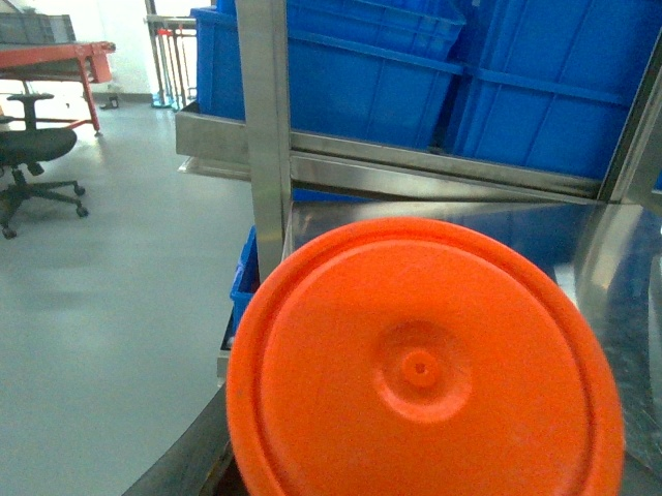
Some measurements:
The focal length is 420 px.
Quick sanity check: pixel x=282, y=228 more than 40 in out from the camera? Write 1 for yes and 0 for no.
0
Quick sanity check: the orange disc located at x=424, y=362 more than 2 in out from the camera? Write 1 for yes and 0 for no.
1
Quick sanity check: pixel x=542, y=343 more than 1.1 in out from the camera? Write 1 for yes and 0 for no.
1
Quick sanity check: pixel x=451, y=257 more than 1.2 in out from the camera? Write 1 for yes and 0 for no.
1
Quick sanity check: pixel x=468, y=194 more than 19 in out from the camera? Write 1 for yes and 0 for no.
1
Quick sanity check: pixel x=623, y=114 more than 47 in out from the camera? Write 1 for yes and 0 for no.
0
